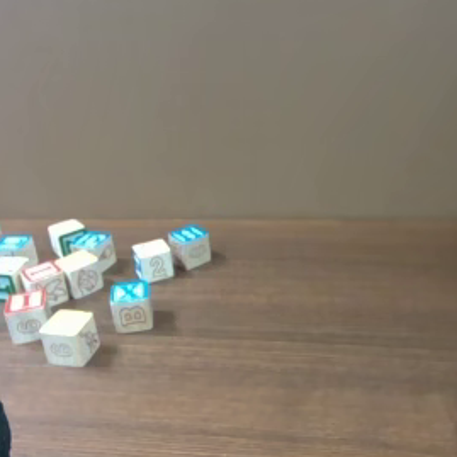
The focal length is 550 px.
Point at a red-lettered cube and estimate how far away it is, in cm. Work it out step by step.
Pixel: (26, 306)
Edges: (23, 294), (32, 341)
Apparent size = √((32 − 23)² + (341 − 294)²) = 48 px
True size ≈ 3.8 cm
Depth = focal length × true size ÷ apparent size = 550 × 3.8 ÷ 48 = 43.5 cm
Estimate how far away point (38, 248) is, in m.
0.59
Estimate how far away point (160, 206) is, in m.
0.65
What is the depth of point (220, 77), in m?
0.57
